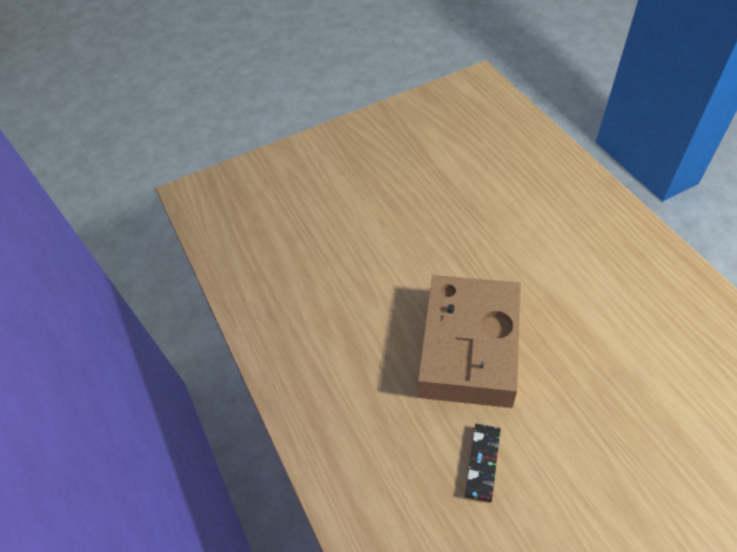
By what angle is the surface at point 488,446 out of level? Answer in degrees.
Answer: 0
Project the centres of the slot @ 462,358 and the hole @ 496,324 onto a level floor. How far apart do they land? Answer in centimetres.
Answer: 8.0
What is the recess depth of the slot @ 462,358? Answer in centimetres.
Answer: 0.6
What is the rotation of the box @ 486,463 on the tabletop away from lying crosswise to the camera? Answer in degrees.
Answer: 77
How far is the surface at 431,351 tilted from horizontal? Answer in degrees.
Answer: 0
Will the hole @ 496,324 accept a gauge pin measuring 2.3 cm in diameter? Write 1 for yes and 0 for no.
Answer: 1
